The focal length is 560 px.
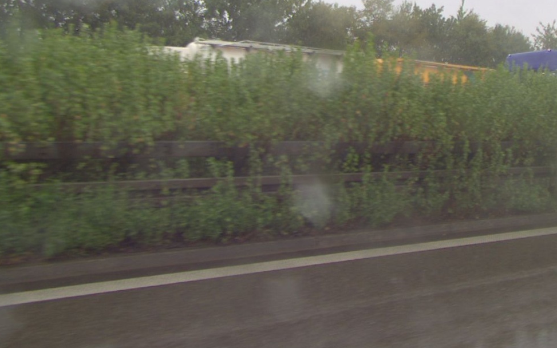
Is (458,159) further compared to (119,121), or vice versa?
(458,159)

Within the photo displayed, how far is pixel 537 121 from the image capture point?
9.12m

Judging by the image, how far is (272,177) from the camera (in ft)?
23.3

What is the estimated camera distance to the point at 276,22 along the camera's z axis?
111 feet

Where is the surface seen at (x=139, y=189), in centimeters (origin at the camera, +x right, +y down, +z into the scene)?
(-154, 16, 631)

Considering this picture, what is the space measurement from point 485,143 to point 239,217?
4.45 meters

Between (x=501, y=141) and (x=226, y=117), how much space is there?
5.18m

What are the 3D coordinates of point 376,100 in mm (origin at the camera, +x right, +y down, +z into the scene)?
(1358, -981, 7744)

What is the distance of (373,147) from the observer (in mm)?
8065

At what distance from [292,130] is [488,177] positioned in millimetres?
3353

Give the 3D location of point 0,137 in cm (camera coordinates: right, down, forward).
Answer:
(-264, -34, 542)

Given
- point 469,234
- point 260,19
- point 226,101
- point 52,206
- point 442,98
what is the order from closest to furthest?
point 52,206
point 226,101
point 469,234
point 442,98
point 260,19

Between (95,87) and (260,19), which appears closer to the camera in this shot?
(95,87)

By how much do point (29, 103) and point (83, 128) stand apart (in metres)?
0.58

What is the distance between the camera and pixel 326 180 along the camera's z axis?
755cm

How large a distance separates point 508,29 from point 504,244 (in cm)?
4134

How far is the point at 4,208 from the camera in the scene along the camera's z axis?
557cm

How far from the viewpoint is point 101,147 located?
20.3 ft

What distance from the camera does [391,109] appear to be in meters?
7.59

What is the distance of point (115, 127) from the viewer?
6.02 metres

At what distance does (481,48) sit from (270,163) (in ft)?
115

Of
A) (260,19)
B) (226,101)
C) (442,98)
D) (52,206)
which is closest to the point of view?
(52,206)

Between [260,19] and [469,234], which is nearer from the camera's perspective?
[469,234]
